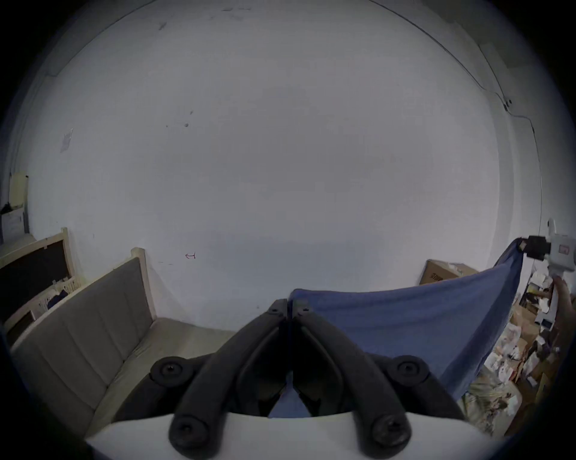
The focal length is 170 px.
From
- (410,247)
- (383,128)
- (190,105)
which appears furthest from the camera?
(410,247)

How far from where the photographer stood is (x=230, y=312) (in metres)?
0.717

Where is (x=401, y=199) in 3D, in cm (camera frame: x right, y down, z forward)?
(53.7, -14.9, 68.5)

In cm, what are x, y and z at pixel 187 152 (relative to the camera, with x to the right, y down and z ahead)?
(-39.8, -31.0, 55.3)

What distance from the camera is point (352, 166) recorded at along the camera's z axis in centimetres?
63.0

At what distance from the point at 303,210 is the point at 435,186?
0.773 metres

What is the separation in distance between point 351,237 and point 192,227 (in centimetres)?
66.4

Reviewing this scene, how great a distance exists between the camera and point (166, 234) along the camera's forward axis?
61.1cm

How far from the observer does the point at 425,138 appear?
0.624 metres

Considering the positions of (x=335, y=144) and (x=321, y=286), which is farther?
(x=321, y=286)

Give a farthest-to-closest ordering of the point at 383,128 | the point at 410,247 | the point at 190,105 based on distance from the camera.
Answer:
1. the point at 410,247
2. the point at 383,128
3. the point at 190,105

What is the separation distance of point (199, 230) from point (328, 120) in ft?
2.244

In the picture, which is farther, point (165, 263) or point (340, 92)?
point (165, 263)

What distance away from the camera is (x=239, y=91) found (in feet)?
1.704

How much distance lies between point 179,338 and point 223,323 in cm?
23.8

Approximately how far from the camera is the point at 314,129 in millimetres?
586

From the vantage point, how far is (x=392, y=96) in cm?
56.5

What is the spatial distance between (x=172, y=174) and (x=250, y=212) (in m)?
0.369

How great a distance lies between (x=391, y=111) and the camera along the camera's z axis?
584mm

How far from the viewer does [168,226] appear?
606mm

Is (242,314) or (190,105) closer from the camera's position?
(190,105)

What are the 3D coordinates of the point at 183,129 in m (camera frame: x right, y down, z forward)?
(-0.425, -0.414, 0.528)

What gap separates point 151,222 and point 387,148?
1.098 meters
